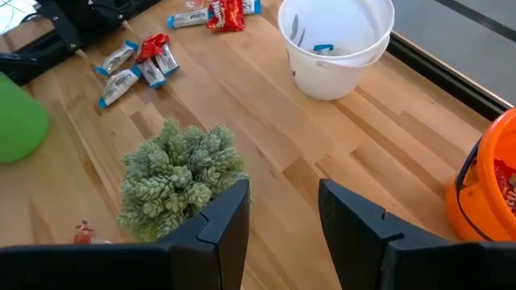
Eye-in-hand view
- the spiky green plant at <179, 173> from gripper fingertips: 166 mm
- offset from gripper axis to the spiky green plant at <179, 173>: 91 mm left; 57 mm down
